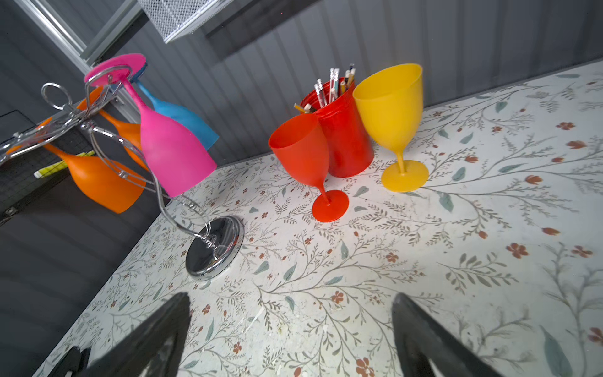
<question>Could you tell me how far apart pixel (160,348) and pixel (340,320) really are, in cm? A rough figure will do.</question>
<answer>25 cm</answer>
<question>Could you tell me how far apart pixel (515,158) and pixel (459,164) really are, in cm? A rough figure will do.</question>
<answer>6 cm</answer>
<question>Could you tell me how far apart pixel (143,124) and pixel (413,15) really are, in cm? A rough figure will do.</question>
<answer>50 cm</answer>
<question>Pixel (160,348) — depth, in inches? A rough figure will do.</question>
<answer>3 in</answer>
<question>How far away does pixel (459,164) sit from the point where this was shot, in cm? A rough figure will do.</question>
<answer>34 cm</answer>
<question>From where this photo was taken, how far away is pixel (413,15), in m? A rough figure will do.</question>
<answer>0.40 m</answer>
